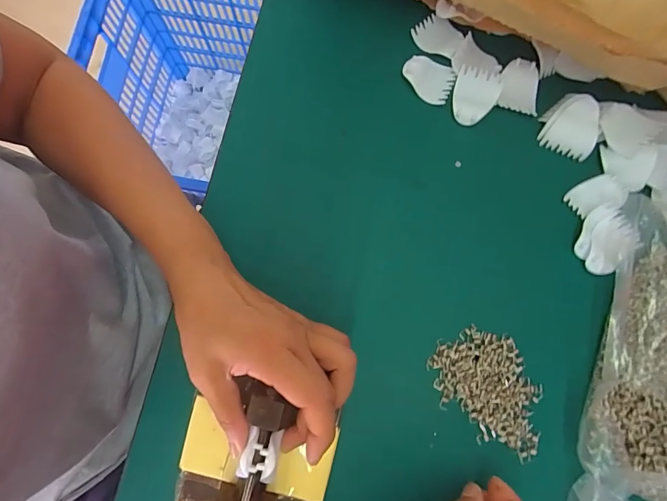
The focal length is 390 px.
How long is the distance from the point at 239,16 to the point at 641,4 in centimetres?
79.1

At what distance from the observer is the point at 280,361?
0.231 m

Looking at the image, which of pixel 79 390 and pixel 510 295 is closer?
pixel 79 390

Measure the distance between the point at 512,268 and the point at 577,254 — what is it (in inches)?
2.09

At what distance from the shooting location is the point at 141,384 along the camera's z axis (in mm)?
382

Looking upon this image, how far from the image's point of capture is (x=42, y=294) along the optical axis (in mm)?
230

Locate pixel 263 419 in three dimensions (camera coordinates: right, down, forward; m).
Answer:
(-0.044, 0.105, 0.243)

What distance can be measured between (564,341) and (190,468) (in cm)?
31.7

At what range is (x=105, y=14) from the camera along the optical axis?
0.775 metres

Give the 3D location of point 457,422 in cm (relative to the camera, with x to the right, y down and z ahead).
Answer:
(9.7, 13.4, 30.2)

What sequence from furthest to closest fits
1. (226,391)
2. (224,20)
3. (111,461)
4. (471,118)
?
(224,20) > (111,461) > (471,118) > (226,391)

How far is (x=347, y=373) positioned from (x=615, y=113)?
0.315 meters

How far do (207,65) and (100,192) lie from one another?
35.29 inches

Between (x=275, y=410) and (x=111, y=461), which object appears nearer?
(x=275, y=410)

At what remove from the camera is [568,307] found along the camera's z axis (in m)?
0.334

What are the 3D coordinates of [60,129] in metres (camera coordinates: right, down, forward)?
(-0.200, -0.089, 0.284)

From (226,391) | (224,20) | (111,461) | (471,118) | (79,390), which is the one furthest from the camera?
(224,20)

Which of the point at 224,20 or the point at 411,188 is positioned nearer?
the point at 411,188

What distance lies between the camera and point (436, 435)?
0.301m

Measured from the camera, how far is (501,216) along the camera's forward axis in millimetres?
355

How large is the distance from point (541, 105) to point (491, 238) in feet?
0.414

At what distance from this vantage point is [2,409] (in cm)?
21.2

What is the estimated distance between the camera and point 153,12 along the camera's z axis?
89.0 centimetres
